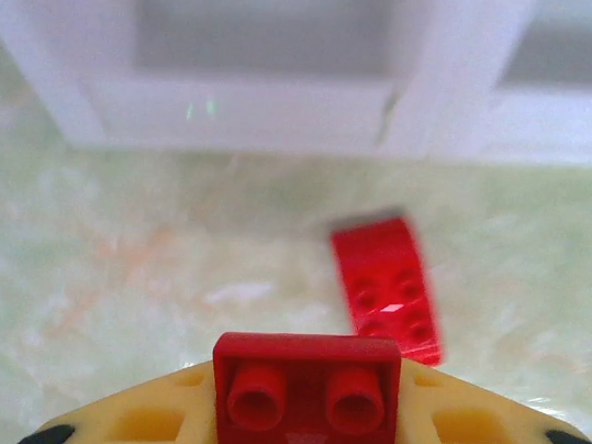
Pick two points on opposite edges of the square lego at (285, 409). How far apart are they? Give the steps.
Real size ≈ 2.9 cm
Endpoints: (216, 409), (397, 409)
Size in the image = 397 - 216 = 181 px
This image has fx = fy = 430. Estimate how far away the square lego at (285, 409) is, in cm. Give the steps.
Depth = focal length × real size / size in the image = 430 × 2.9 / 181 = 6.9 cm
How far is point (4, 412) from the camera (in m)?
0.193
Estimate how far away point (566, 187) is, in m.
0.171
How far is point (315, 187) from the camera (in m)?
0.175
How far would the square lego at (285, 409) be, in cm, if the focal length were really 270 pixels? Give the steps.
Depth = focal length × real size / size in the image = 270 × 2.9 / 181 = 4.3 cm
